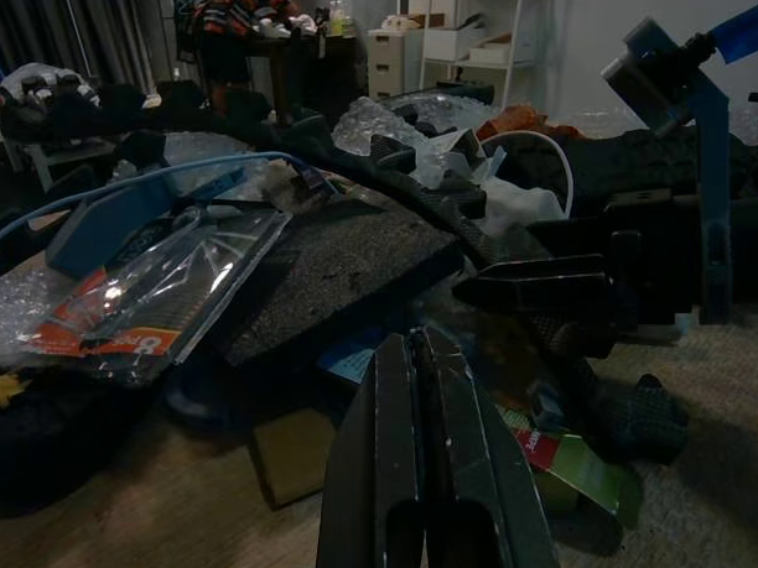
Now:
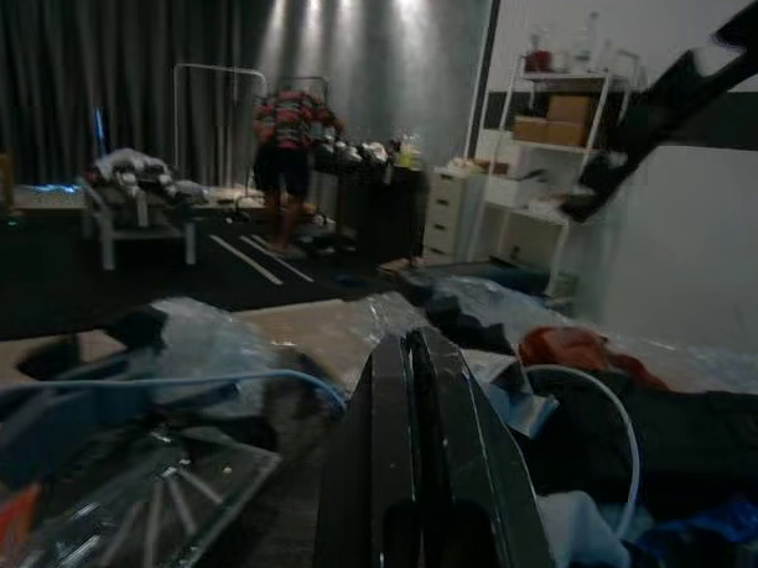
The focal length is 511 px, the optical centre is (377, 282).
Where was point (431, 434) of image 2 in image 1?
on the gripper
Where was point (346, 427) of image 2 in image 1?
on the gripper
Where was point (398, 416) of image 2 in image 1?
on the gripper
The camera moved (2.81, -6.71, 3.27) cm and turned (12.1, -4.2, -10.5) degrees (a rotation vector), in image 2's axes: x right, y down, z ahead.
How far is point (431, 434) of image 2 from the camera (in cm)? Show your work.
Match in image 1: it moves with the camera, so can't triangulate
Estimated depth ≈ 7.4 cm
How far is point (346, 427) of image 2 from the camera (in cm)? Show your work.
Match in image 1: it moves with the camera, so can't triangulate
Estimated depth ≈ 8.0 cm
